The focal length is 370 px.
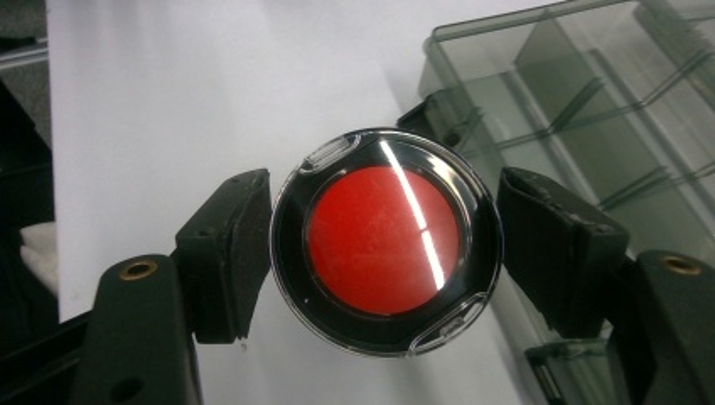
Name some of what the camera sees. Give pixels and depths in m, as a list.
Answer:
- round case [387,242]: 0.084 m

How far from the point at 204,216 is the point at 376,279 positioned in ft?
0.129

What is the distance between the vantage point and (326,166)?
0.088m

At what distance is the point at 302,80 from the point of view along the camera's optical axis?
207mm

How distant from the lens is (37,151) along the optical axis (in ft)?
1.303

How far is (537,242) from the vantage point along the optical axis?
8.4 cm

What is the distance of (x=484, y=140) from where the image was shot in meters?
0.151

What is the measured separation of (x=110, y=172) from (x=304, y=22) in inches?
5.45

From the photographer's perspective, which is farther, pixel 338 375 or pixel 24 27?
pixel 24 27

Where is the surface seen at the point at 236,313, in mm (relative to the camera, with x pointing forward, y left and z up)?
(74, 24, -23)

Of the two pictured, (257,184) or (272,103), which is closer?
(257,184)

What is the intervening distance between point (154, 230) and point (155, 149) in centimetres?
4.4

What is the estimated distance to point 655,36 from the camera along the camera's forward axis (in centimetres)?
19.7

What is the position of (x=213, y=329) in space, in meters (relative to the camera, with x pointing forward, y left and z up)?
(0.073, 0.029, -0.026)

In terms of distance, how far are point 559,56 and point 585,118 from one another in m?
0.034

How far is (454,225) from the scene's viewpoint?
0.086 meters

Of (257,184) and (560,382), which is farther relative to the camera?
(560,382)

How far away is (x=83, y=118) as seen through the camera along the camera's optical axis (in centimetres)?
18.8
